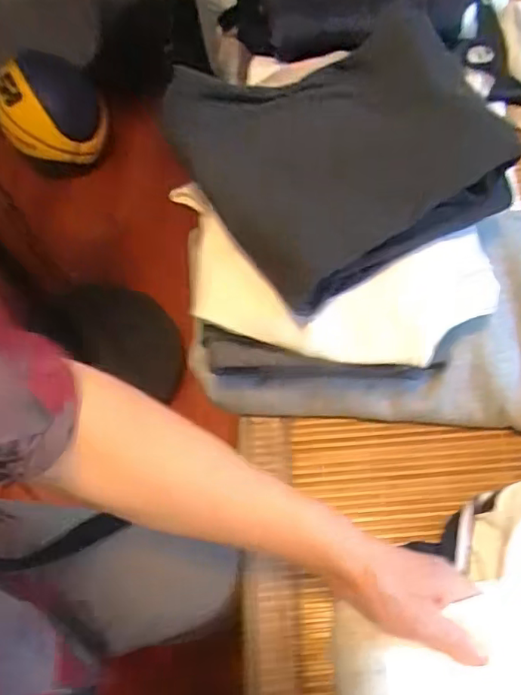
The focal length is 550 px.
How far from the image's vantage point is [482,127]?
42.2cm

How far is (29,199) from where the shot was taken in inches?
62.27

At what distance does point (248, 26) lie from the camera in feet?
2.487

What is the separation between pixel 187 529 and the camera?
0.359 metres

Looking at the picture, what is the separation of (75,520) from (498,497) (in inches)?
15.05

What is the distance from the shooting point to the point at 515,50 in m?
0.725

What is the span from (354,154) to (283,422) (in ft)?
0.839

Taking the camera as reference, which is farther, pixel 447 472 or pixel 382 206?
pixel 447 472

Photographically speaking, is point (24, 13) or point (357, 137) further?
point (24, 13)

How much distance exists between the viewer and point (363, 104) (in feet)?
1.626

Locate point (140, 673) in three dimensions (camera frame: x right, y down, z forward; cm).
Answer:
(-16.1, 43.4, 70.5)

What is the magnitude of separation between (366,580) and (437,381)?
259mm

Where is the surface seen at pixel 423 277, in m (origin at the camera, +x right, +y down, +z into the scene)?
(0.138, -0.055, 0.471)

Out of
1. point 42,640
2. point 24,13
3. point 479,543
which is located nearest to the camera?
point 42,640

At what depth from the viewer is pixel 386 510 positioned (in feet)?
1.714

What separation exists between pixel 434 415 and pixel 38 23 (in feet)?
3.889

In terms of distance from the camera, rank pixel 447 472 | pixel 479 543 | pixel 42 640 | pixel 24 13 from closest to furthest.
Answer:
pixel 42 640, pixel 479 543, pixel 447 472, pixel 24 13

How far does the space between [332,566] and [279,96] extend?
15.02 inches

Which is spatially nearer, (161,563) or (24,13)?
(161,563)

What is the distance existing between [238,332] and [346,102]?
205 mm

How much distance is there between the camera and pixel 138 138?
1.372 metres

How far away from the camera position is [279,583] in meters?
0.492

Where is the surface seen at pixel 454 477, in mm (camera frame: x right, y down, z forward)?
(196, 131, 526)
